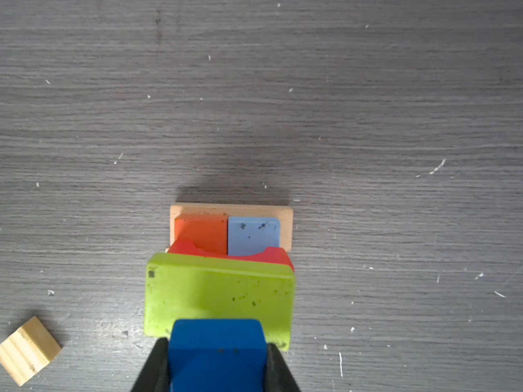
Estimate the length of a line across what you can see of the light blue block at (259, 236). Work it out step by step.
Actual size ~ 2.8 cm
Edge pixels: (227, 236), (279, 237)
Apparent size = sqrt((279 - 227)**2 + (237 - 236)**2) = 52 px
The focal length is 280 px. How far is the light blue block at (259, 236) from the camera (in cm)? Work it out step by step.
Depth = focal length * actual size / apparent size = 280 * 2.8 / 52 = 15.1 cm
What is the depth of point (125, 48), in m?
0.171
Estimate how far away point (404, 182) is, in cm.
17.0
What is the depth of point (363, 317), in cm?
18.3
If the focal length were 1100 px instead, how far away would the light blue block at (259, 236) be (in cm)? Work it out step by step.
Depth = focal length * actual size / apparent size = 1100 * 2.8 / 52 = 59.2 cm
